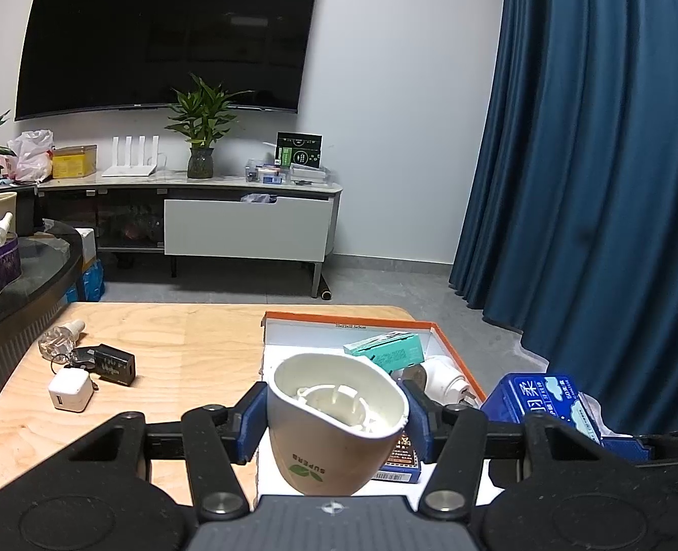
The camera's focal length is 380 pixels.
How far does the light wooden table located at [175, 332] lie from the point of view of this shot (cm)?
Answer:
Looks like 47.4 cm.
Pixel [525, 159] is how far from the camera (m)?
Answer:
Close to 1.410 m.
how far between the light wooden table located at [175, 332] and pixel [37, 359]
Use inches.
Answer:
7.8 in or so.
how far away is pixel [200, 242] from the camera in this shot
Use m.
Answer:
It's roughly 1.289 m from the lens.
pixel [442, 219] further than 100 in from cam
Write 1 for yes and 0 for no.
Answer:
0
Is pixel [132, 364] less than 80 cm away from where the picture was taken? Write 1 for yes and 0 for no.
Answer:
1
